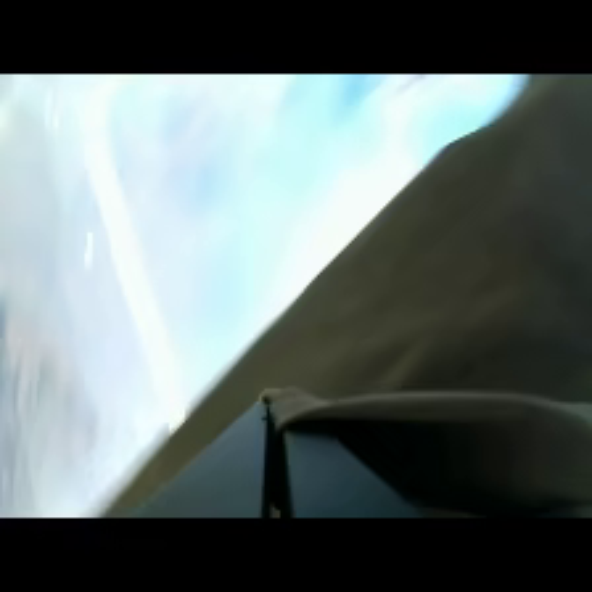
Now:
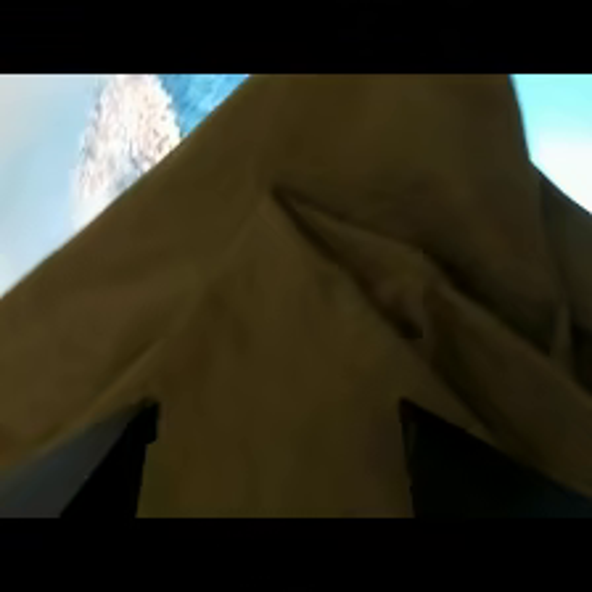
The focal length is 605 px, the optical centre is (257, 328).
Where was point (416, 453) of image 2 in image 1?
on the gripper
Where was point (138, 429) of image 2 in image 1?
on the gripper
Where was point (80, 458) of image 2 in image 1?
on the gripper
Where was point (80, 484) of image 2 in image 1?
on the gripper
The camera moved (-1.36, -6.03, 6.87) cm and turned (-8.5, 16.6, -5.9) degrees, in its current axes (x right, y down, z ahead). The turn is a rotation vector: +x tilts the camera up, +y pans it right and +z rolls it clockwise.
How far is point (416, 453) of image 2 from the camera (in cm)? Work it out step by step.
Same point in image 1: it moves with the camera, so can't triangulate
Depth ≈ 17.3 cm
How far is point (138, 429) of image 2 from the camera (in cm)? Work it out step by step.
Same point in image 1: it moves with the camera, so can't triangulate
Depth ≈ 17.6 cm
